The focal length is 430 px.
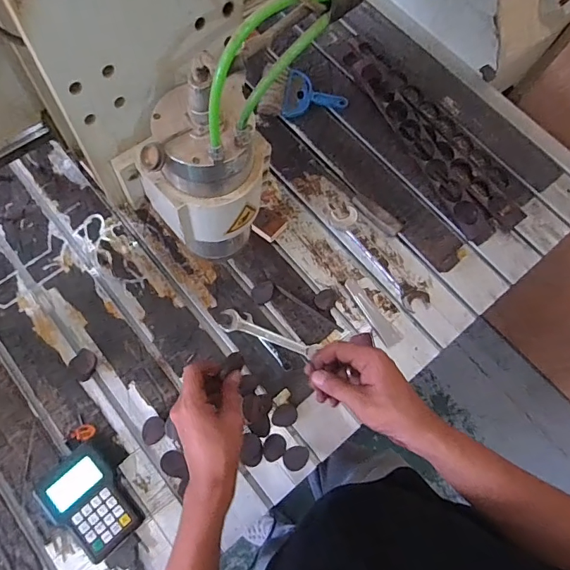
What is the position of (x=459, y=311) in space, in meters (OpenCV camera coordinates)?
(0.322, 0.049, 0.824)

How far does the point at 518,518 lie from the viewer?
1.311 ft

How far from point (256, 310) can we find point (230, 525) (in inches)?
13.78

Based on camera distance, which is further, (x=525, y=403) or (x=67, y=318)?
(x=525, y=403)

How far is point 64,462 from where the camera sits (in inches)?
25.20

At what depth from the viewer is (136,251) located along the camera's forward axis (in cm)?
80.5

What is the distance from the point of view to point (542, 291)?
1439 millimetres

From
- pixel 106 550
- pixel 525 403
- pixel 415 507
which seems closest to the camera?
pixel 415 507

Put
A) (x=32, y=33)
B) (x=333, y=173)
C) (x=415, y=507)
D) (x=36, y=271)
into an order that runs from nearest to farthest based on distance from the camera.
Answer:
1. (x=32, y=33)
2. (x=415, y=507)
3. (x=36, y=271)
4. (x=333, y=173)

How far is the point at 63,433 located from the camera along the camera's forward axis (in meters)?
0.677

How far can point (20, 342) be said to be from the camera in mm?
723

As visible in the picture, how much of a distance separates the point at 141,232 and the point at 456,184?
634 millimetres

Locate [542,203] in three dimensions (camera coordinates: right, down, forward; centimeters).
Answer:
(53.0, -16.9, 93.1)

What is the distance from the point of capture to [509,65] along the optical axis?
3.436ft

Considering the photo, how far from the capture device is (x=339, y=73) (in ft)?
3.231

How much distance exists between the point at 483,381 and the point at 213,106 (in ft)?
4.900

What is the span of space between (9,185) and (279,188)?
52.8 centimetres

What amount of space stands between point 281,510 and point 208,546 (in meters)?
1.007

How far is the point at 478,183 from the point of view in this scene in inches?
36.10

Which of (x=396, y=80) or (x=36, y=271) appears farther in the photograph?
(x=396, y=80)

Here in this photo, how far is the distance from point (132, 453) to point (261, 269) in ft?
1.262

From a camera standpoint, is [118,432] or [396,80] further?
[396,80]

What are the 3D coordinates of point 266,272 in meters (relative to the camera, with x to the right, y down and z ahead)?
(-0.036, -0.023, 0.810)
